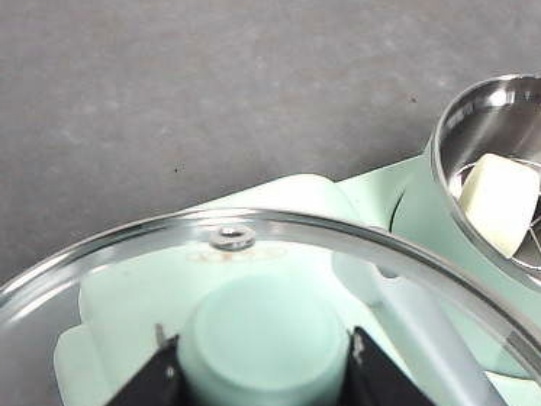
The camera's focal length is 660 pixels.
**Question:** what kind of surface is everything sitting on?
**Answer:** it's a plain, dark grey flat surface.

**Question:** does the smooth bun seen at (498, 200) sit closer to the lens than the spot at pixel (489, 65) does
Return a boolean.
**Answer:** True

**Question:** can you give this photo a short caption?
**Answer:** glass lid over a mint green cooker

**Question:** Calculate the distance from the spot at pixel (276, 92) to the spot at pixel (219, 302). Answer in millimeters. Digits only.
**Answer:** 462

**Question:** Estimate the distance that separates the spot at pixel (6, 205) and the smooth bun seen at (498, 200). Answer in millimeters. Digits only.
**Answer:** 325

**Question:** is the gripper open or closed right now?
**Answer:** it looks partly open, with its dark fingers on either side of a round knob.

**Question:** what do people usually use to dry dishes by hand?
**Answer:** a dish towel

